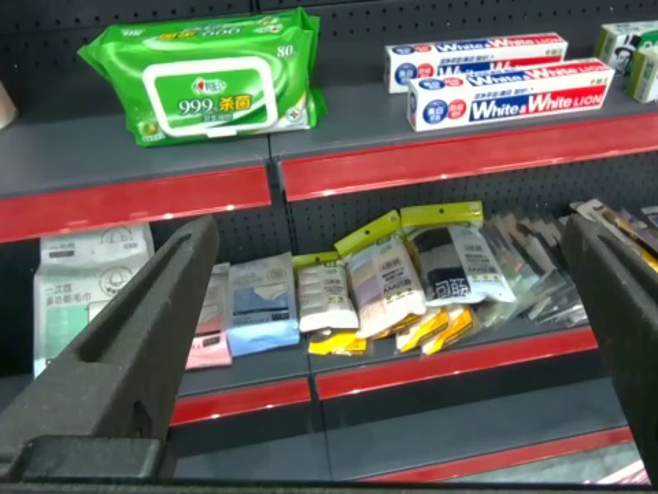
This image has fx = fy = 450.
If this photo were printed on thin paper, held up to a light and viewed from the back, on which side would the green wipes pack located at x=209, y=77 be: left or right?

Right.

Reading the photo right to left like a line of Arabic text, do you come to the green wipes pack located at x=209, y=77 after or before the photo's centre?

After.

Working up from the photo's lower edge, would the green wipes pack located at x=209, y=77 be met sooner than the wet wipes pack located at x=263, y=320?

No.

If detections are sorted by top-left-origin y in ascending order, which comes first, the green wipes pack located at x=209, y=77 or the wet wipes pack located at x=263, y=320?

The green wipes pack.

